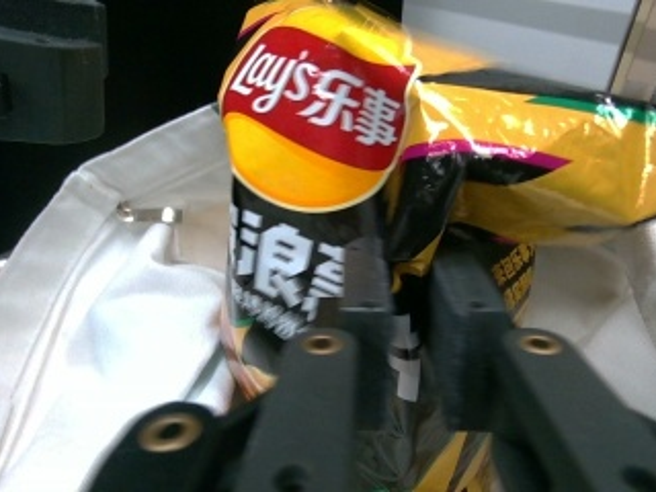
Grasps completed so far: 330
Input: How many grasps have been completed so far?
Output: 330 grasps
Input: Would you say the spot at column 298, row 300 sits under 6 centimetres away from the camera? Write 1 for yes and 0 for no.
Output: 0
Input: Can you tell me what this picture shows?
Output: A black gripper is reaching toward shiny Lay's snack packaging in a white fabric bag.
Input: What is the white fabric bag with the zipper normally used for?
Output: Carrying or storing things
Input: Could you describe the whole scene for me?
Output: Black gripper fingers with brass-coloured fittings reach in from the bottom of the view. In front of them is shiny yellow and black Lay's packaging with a red logo and Chinese writing, sitting in an open white fabric bag with a zipper. The background at the upper left is very dark, while a pale surface shows at the upper right.
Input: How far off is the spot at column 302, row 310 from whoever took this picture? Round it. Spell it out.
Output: Eleven centimetres.
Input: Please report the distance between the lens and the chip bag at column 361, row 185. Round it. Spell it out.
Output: Ten centimetres.
